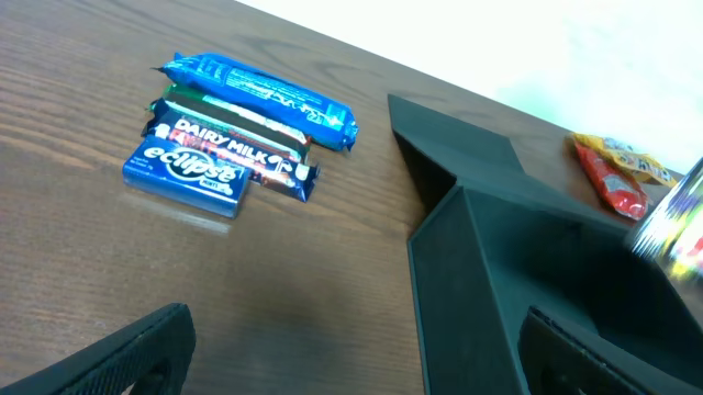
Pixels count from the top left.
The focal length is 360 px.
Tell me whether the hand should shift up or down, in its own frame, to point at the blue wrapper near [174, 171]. down
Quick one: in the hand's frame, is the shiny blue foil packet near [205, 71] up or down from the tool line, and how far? up by 3.5cm
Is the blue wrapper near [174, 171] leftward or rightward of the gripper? left
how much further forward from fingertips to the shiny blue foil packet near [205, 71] around 25.3cm
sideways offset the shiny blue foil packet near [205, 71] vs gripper left by 12.8cm
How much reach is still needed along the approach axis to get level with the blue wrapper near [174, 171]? around 15.8cm
